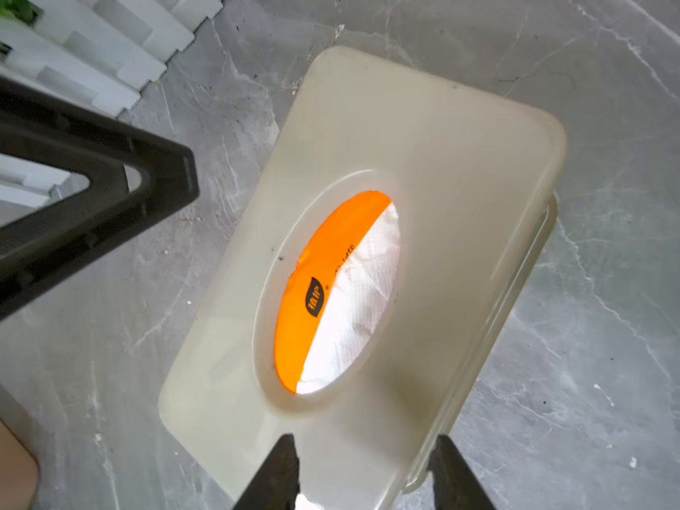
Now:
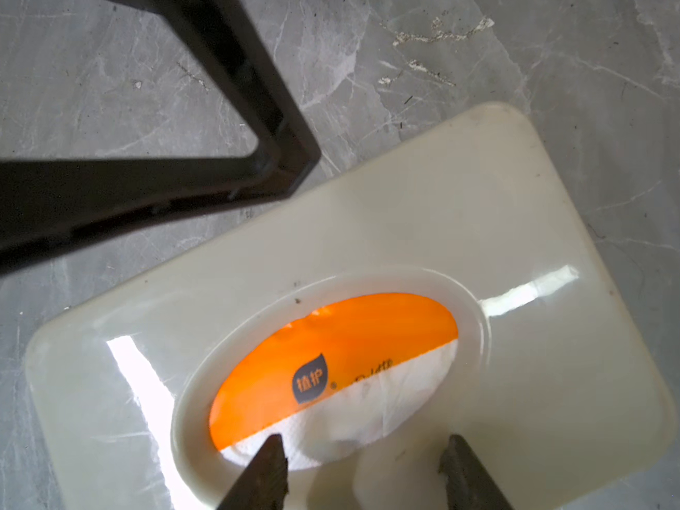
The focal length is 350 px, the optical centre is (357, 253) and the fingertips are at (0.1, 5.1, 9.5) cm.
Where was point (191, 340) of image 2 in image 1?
[242, 331]
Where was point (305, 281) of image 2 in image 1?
[277, 243]
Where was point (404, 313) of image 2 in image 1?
[347, 214]
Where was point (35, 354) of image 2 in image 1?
[177, 407]
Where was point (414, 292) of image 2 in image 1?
[347, 199]
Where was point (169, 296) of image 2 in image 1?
[218, 311]
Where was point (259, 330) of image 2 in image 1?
[274, 295]
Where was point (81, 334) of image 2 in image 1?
[193, 370]
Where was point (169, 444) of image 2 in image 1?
[268, 409]
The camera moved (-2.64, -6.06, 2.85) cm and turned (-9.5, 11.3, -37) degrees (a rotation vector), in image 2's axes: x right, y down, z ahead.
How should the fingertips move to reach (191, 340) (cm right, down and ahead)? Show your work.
In image 1: (242, 331)
Lens distortion: small
Without the rotation = (242, 331) rotated by (9.5, -11.3, 37) degrees = (156, 165)
Shift in y = 165 − 340 = -175 px
Pixels from centre = 165 − 253 = -88 px
Depth = (focal length × move down − pixels from centre × move ahead) ÷ shift = (350 × (-6.06) − (-88) × 2.85) ÷ (-175) = (-2121 − (-250.8)) ÷ (-175) = -1870.2 ÷ (-175) = 10.7 cm
Right of the camera ≈ -5.1 cm
Down from the camera ≈ 2.5 cm
From the fingertips = (right, down, depth) − fingertips = (-5.1, 2.5, 10.7) − (0.1, 5.1, 9.5) = (-5.2, -2.6, 1.2) cm
Between the fingers? no
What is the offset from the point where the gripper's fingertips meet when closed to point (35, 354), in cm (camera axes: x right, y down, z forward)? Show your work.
In image 1: (177, 407)
Lens distortion: small
Without the rotation = (177, 407) rotated by (9.5, -11.3, 37) degrees = (42, 188)
Shift in y = 188 − 354 = -166 px
Pixels from centre = 188 − 253 = -65 px
Depth = (focal length × move down − pixels from centre × move ahead) ÷ shift = (350 × (-6.06) − (-65) × 2.85) ÷ (-166) = (-2121 − (-185.25)) ÷ (-166) = -1935.75 ÷ (-166) = 11.7 cm
Right of the camera ≈ -10.8 cm
Down from the camera ≈ 3.2 cm
From the fingertips = (right, down, depth) − fingertips = (-10.8, 3.2, 11.7) − (0.1, 5.1, 9.5) = (-10.9, -1.9, 2.2) cm
Between the fingers? no
